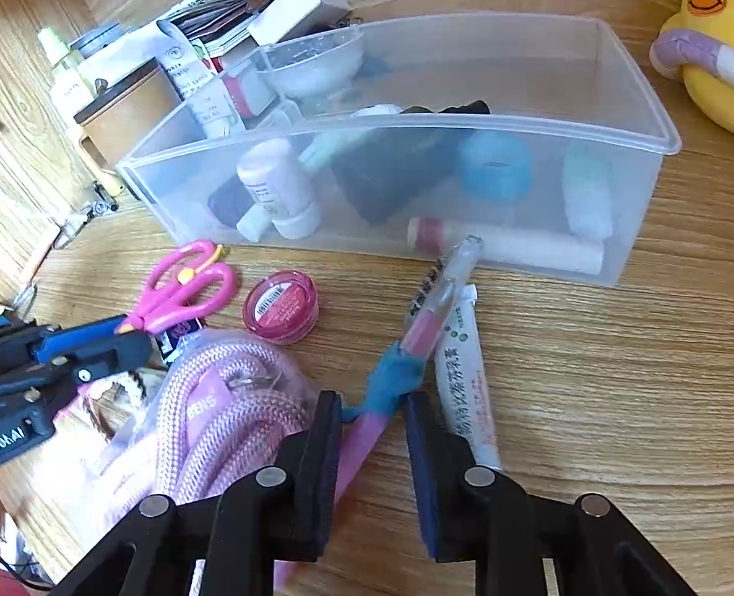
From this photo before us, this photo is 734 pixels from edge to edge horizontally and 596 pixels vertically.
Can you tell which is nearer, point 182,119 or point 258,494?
point 258,494

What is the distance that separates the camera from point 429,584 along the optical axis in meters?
0.093

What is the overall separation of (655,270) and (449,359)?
0.106 meters

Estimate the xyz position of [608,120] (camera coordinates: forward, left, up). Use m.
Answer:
(0.160, -0.130, 0.097)

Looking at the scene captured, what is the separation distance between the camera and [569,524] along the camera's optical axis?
2.40 inches

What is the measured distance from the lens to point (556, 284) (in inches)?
5.73

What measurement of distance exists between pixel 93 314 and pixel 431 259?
24.4 centimetres

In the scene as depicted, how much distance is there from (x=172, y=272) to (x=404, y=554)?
0.207 metres

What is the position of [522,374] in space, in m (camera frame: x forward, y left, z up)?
(0.128, -0.056, -0.027)

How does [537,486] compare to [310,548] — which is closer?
[310,548]

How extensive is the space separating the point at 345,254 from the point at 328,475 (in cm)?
12.6

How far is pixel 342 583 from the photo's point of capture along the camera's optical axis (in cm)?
9.9

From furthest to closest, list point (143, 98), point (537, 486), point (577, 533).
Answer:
point (143, 98) → point (537, 486) → point (577, 533)

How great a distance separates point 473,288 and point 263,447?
0.315 feet

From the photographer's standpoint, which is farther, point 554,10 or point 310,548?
point 554,10

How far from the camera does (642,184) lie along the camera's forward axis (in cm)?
9.2

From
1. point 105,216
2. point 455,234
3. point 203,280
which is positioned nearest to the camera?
point 455,234

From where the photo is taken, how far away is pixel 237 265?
8.26 inches

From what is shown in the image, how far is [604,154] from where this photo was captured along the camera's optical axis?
91 millimetres

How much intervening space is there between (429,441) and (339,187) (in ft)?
0.335

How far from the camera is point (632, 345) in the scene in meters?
0.119

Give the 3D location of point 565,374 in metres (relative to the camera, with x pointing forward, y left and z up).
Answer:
(0.123, -0.071, -0.027)

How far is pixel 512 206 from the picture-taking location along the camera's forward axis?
124mm
